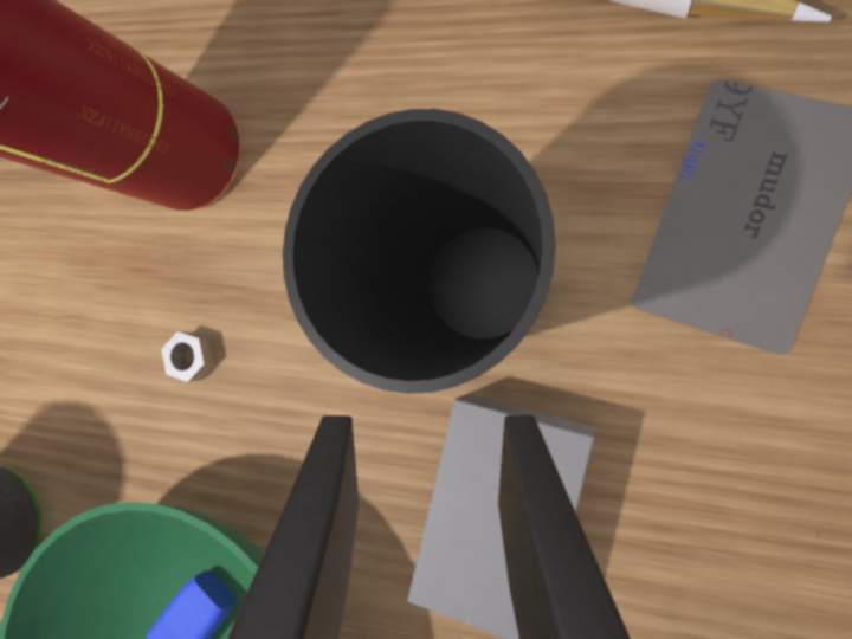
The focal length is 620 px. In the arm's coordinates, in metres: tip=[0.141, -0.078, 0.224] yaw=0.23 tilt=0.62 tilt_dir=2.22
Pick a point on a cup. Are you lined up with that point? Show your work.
Cup: pixel (419, 251)
Spot straight below the gripper: (534, 389)
Error right in the picture ≈ -0.039 m
Error up in the picture ≈ 0.051 m
Picture right, in the arm's axes = (cos(yaw), sin(yaw)) = (cos(0.23), sin(0.23)) = (0.974, 0.228)
Picture up, in the arm's axes = (-sin(yaw), cos(yaw)) = (-0.228, 0.974)
Move = error right * picture right + error up * picture up = -0.039 * (0.974, 0.228) + 0.051 * (-0.228, 0.974) = (-0.050, 0.041) m
New position = tip + move = (0.141, -0.078) + (-0.050, 0.041) = (0.091, -0.037) m
Length of the move = sqrt((-0.050)^2 + 0.041^2) = 0.065 m
Lined up (within 0.02 m)? 0.065 >= 0.02, so no
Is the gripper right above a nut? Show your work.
Nut: pixel (178, 356)
Spot straight below the gripper: (534, 389)
Error right in the picture ≈ -0.155 m
Error up in the picture ≈ 0.012 m
Picture right, in the arm's axes = (cos(yaw), sin(yaw)) = (cos(0.23), sin(0.23)) = (0.974, 0.228)
Picture up, in the arm's axes = (-sin(yaw), cos(yaw)) = (-0.228, 0.974)
Move = error right * picture right + error up * picture up = -0.155 * (0.974, 0.228) + 0.012 * (-0.228, 0.974) = (-0.154, -0.024) m
New position = tip + move = (0.141, -0.078) + (-0.154, -0.024) = (-0.013, -0.102) m
Length of the move = sqrt((-0.154)^2 + (-0.024)^2) = 0.156 m
Lined up (within 0.02 m)? 0.156 >= 0.02, so no
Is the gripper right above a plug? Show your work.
Plug: pixel (194, 610)
Spot straight below the gripper: (534, 389)
Error right in the picture ≈ -0.136 m
Error up in the picture ≈ -0.091 m
Picture right, in the arm's axes = (cos(yaw), sin(yaw)) = (cos(0.23), sin(0.23)) = (0.974, 0.228)
Picture up, in the arm's axes = (-sin(yaw), cos(yaw)) = (-0.228, 0.974)
Move = error right * picture right + error up * picture up = -0.136 * (0.974, 0.228) + (-0.091) * (-0.228, 0.974) = (-0.112, -0.120) m
New position = tip + move = (0.141, -0.078) + (-0.112, -0.120) = (0.029, -0.198) m
Length of the move = sqrt((-0.112)^2 + (-0.120)^2) = 0.164 m
Lined up (within 0.02 m)? 0.164 >= 0.02, so no
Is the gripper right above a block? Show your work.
Block: pixel (470, 512)
Spot straight below the gripper: (534, 389)
Error right in the picture ≈ -0.020 m
Error up in the picture ≈ -0.042 m
Picture right, in the arm's axes = (cos(yaw), sin(yaw)) = (cos(0.23), sin(0.23)) = (0.974, 0.228)
Picture up, in the arm's axes = (-sin(yaw), cos(yaw)) = (-0.228, 0.974)
Move = error right * picture right + error up * picture up = -0.020 * (0.974, 0.228) + (-0.042) * (-0.228, 0.974) = (-0.010, -0.045) m
New position = tip + move = (0.141, -0.078) + (-0.010, -0.045) = (0.131, -0.123) m
Length of the move = sqrt((-0.010)^2 + (-0.045)^2) = 0.046 m
Lined up (within 0.02 m)? 0.046 >= 0.02, so no
